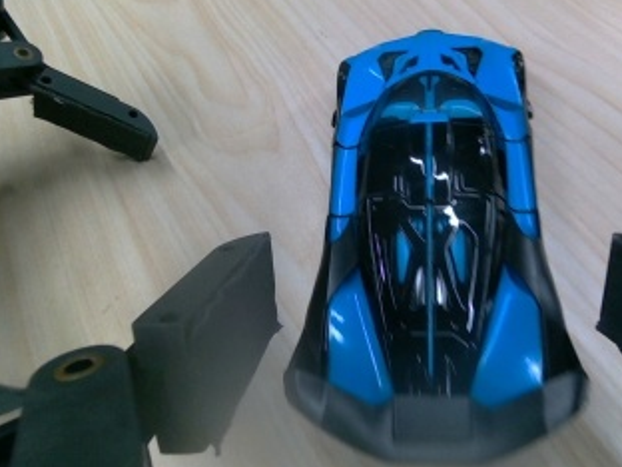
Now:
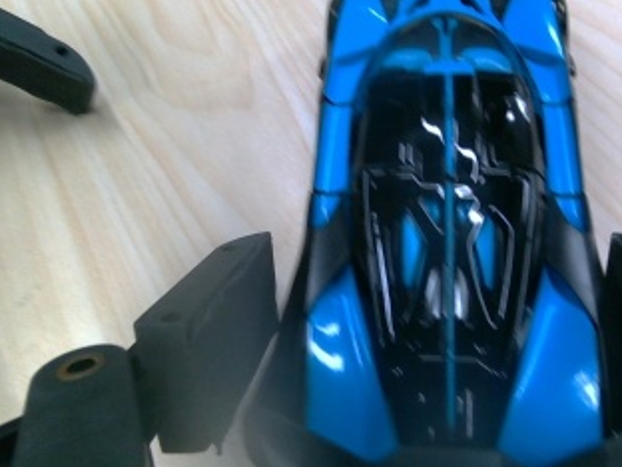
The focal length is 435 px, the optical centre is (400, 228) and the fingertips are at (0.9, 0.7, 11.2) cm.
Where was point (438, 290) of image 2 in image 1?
[423, 284]
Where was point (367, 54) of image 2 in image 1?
[369, 107]
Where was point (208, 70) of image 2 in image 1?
[243, 121]
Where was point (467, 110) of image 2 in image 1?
[442, 149]
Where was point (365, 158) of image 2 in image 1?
[368, 188]
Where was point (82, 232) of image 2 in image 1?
[149, 254]
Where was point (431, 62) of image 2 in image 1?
[418, 112]
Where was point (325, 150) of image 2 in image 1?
[338, 183]
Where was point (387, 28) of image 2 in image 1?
[385, 86]
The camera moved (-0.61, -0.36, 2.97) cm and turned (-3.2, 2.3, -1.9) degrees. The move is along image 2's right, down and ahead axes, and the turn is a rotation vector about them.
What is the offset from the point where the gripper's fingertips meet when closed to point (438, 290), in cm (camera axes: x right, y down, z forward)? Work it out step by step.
Same point in image 1: (423, 284)
Lens distortion: small
Without the rotation = (423, 284) rotated by (3.2, -2.3, 1.9) degrees = (404, 260)
Parallax in x = 404 - 438 = -34 px
Pixels from centre = 404 - 400 = 4 px
Depth = (focal length · move right - pixels from centre · move ahead) / parallax = (435 · (-0.61) - 4 · 2.97) / (-34) = (-265.35 - 11.88) / (-34) = -277.23 / (-34) = 8.2 cm
Right of the camera = (x - centre x) · depth / focal length = (438 - 400) · 8.2 / 435 = 0.7 cm
Down from the camera = (y - centre y) · depth / focal length = (290 - 228) · 8.2 / 435 = 1.2 cm
From the fingertips = (right, down, depth) - fingertips = (0.7, 1.2, 8.2) - (0.9, 0.7, 11.2) = (-0.2, 0.5, -3.0) cm
Between the fingers? maybe
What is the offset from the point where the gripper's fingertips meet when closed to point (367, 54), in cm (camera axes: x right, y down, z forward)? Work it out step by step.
Same point in image 1: (369, 107)
Lens distortion: small
Without the rotation = (369, 107) rotated by (3.2, -2.3, 1.9) degrees = (355, 79)
Parallax in y = 79 - 54 = 25 px
Pixels from centre = 79 - 228 = -149 px
Depth = (focal length · move down - pixels from centre · move ahead) / parallax = (435 · (-0.36) - (-149) · 2.97) / 25 = (-156.6 - (-442.53)) / 25 = 285.93 / 25 = 11.4 cm
Right of the camera = (x - centre x) · depth / focal length = (367 - 400) · 11.4 / 435 = -0.9 cm
Down from the camera = (y - centre y) · depth / focal length = (54 - 228) · 11.4 / 435 = -4.6 cm
From the fingertips = (right, down, depth) - fingertips = (-0.9, -4.6, 11.4) - (0.9, 0.7, 11.2) = (-1.8, -5.3, 0.2) cm
Between the fingers? no
